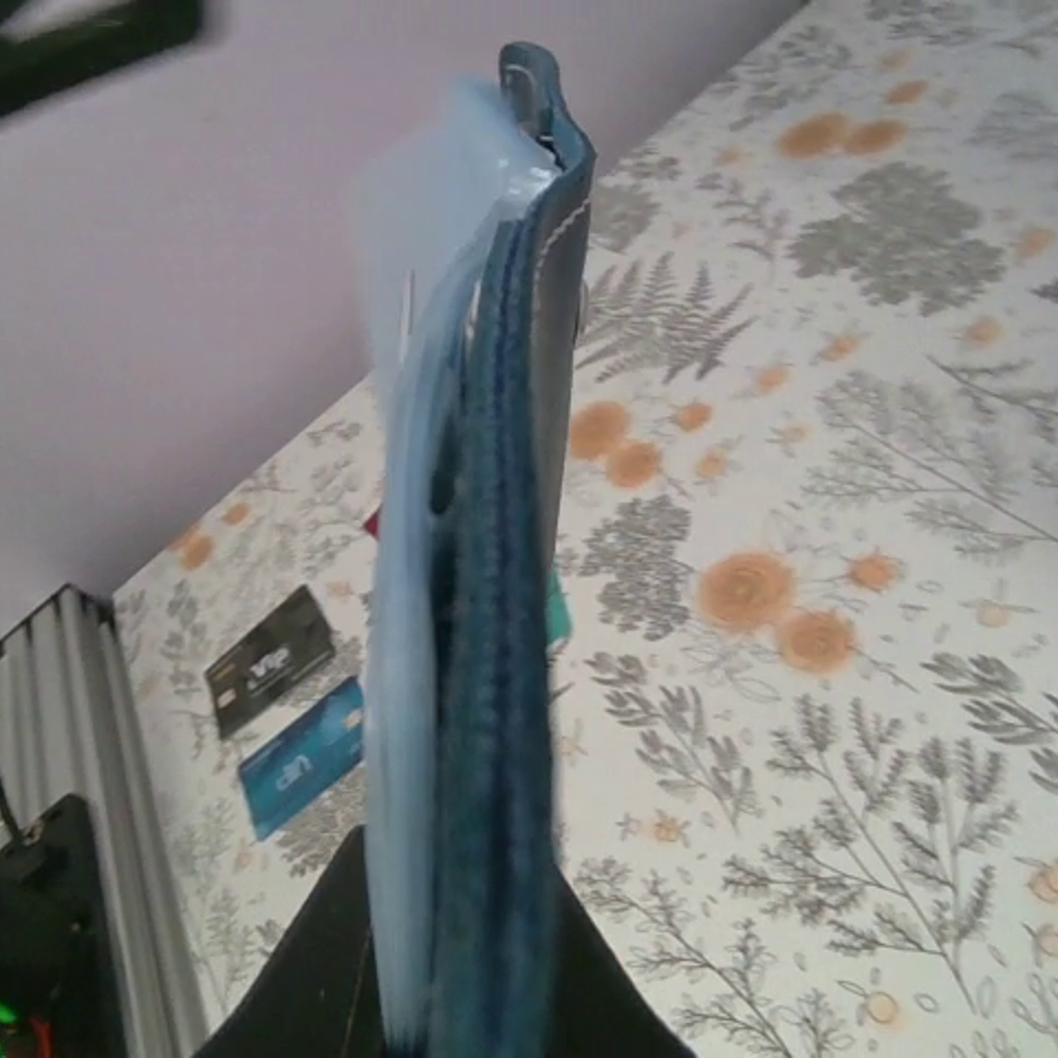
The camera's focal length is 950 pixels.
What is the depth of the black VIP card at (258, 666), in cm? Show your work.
Physical span ≈ 8.5 cm
Edge pixels: (215, 702), (323, 615)
Span in the image = √((323 − 215)² + (702 − 615)²) = 139 px
Depth = focal length × physical span / span in the image = 950 × 8.5 / 139 = 58.1 cm
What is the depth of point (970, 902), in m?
0.306
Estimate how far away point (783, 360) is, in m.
0.484
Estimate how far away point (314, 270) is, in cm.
67.3
